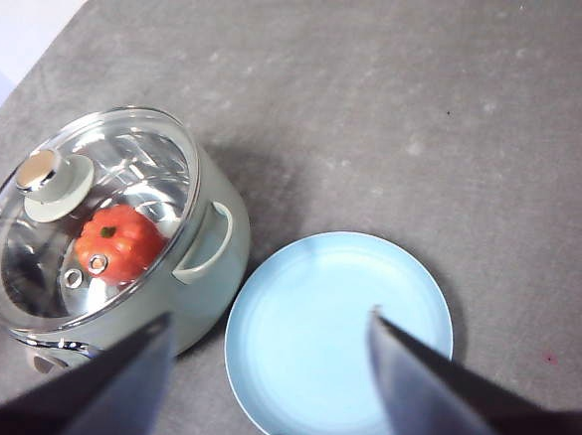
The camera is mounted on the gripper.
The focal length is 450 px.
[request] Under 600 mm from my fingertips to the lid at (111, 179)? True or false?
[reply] true
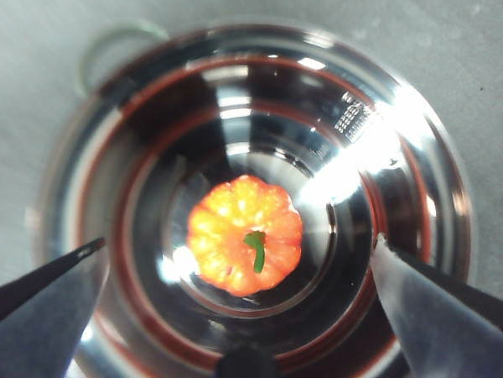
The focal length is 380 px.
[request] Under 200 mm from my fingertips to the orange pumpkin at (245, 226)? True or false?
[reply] true
